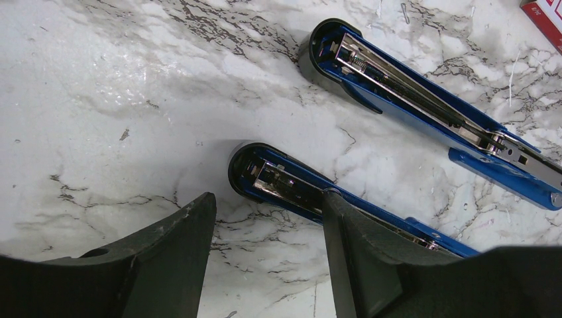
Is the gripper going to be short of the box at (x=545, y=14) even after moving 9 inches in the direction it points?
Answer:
no
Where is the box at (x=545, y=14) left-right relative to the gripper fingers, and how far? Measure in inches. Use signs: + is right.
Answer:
8
